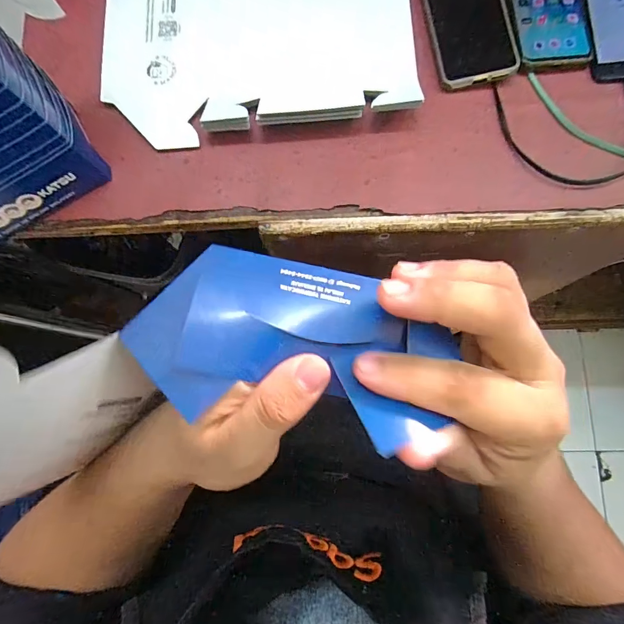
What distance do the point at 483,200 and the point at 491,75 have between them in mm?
136

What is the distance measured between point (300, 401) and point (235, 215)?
0.28 m

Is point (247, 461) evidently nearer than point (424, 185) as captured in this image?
Yes

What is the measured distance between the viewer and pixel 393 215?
36.3cm

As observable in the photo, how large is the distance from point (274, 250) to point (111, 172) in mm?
198

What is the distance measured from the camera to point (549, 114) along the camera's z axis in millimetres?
368

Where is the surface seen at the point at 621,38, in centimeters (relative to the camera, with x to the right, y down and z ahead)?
(33.0, -29.0, 37.5)

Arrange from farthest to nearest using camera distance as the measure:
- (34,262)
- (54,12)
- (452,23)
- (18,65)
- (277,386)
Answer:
1. (34,262)
2. (452,23)
3. (54,12)
4. (18,65)
5. (277,386)

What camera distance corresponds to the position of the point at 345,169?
0.38 metres

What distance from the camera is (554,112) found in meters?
0.37

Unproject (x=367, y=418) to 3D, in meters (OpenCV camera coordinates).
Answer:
(0.023, 0.043, 0.143)

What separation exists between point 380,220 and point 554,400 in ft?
0.85

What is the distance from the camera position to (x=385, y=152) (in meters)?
0.38

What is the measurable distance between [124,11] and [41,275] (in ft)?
1.26

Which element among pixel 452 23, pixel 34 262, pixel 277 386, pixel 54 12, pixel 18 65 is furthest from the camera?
pixel 34 262

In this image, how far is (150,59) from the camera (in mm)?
425

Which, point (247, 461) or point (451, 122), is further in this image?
point (451, 122)

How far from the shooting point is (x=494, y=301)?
0.432 ft

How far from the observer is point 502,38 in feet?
1.27

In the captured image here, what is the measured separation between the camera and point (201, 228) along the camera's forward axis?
392 millimetres

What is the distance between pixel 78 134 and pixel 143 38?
15.1cm

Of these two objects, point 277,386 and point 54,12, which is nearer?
point 277,386

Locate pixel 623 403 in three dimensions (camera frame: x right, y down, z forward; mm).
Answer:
(1076, 316, 1170)
